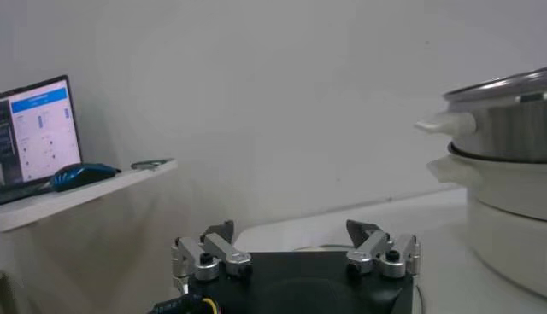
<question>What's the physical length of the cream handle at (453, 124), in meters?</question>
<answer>0.069 meters.</answer>
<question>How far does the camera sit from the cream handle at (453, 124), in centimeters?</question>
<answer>31.3 centimeters.</answer>
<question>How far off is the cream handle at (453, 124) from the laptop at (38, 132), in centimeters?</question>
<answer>87.2 centimeters.</answer>
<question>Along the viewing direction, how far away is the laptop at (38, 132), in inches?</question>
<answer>27.1 inches.</answer>
